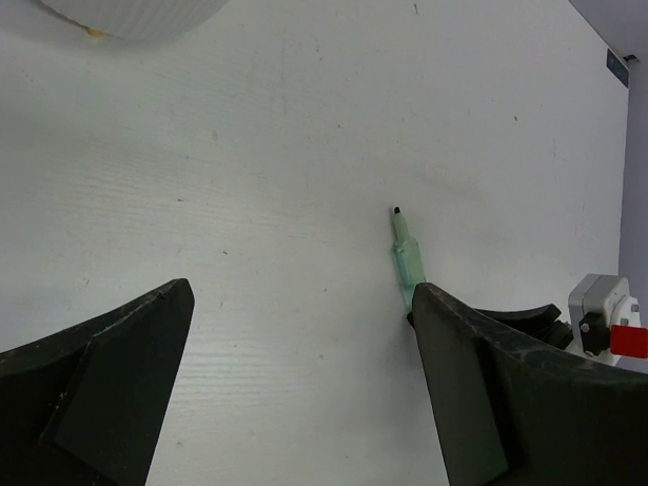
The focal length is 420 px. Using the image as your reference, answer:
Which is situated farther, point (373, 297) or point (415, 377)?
point (415, 377)

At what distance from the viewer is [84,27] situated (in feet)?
0.77

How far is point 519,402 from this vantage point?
0.07m

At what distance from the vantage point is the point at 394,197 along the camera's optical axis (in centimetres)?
39.3

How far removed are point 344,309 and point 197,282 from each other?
13.3cm

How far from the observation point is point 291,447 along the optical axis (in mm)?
326

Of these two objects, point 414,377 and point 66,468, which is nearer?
point 66,468

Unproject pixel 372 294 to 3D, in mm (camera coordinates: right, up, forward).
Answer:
(44, -47, 377)

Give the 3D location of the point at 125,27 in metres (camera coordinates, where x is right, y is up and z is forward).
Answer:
(-0.106, 0.115, 0.218)

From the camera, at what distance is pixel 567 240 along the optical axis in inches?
24.47

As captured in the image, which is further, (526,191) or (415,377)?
(526,191)

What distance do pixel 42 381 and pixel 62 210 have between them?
0.632 feet

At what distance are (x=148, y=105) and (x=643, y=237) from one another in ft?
2.87

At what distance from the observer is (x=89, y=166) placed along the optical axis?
237mm

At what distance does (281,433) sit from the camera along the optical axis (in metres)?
0.32

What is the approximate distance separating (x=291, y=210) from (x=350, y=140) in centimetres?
8.7

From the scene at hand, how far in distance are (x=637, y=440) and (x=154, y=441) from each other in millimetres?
116

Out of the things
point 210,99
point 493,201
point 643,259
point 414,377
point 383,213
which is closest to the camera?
point 210,99

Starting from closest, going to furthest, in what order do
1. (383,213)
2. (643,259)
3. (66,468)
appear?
(66,468) → (383,213) → (643,259)

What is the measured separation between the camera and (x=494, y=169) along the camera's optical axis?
49.7 centimetres

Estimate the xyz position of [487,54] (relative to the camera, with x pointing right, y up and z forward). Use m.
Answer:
(0.191, 0.221, 0.485)

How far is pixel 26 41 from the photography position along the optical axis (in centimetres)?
21.8

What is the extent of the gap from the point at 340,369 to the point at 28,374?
1.011 feet
